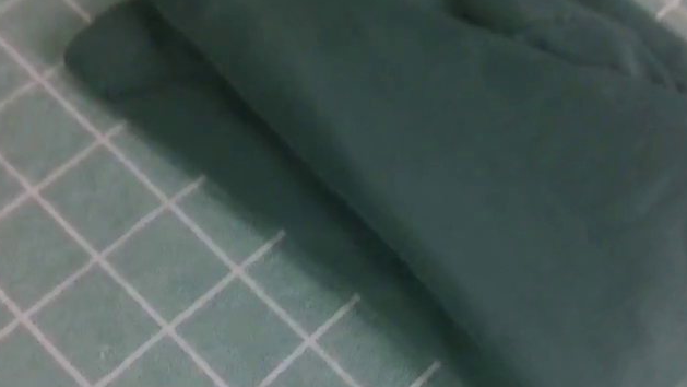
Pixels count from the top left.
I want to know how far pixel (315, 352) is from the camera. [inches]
17 inches
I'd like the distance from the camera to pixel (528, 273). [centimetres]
41 centimetres
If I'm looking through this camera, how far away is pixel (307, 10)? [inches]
19 inches
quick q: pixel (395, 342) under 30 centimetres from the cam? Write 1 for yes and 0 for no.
0
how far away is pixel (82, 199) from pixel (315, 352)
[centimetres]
13 centimetres
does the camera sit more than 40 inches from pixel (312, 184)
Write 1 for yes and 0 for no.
0
